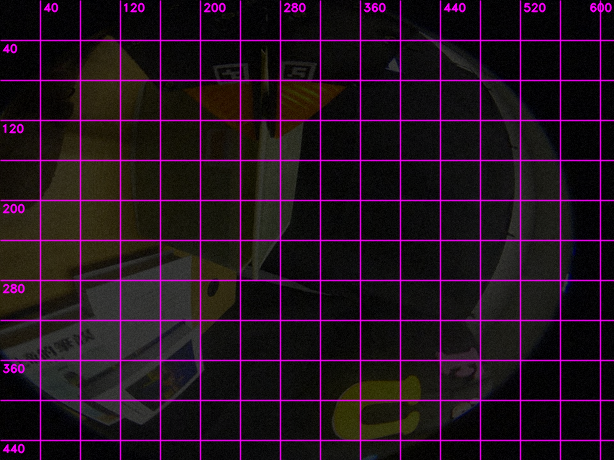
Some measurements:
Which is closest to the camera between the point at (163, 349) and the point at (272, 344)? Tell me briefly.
The point at (163, 349), it seems.

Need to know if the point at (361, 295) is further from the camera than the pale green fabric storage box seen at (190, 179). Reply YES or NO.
YES

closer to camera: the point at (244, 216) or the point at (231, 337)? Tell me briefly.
The point at (244, 216) is closer to the camera.

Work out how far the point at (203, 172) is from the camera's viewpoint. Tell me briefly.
I'd estimate 17.3 cm.

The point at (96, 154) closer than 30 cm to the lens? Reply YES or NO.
YES

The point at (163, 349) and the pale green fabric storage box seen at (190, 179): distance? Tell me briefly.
Somewhere around 25.6 cm.

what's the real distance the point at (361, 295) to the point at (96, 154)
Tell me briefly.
Close to 103.8 cm.

